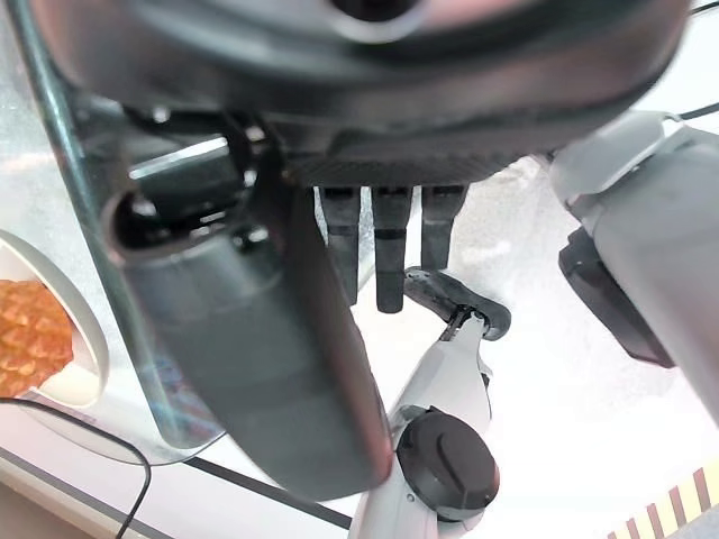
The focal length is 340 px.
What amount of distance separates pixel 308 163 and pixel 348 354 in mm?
40

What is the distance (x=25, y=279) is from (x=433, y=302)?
1.841 ft

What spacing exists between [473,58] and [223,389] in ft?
0.210

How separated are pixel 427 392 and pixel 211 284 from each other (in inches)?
14.60

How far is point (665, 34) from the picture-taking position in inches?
1.76

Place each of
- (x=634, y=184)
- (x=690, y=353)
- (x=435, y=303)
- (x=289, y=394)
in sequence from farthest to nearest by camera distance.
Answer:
1. (x=435, y=303)
2. (x=634, y=184)
3. (x=690, y=353)
4. (x=289, y=394)

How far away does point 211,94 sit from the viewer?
44 millimetres

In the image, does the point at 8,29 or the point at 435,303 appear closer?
the point at 8,29

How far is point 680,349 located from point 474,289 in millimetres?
506

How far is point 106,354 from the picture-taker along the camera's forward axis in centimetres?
28.1

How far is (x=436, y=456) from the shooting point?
0.295 meters

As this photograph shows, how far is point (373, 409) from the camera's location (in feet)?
0.282

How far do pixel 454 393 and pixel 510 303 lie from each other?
0.956 ft

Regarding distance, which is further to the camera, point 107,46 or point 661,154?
point 661,154

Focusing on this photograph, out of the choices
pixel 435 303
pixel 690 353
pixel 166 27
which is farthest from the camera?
pixel 435 303

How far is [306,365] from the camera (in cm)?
6.4

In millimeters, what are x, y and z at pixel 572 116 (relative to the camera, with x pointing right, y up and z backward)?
(31, 24, -50)

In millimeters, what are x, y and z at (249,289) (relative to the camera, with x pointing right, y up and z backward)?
(-17, -2, -53)

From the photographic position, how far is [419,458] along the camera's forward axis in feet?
0.947

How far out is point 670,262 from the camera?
0.503ft

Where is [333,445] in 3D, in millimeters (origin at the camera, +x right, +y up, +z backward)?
(-6, -37, -76)

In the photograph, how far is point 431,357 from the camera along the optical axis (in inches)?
18.83

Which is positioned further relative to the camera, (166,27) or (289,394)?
(289,394)
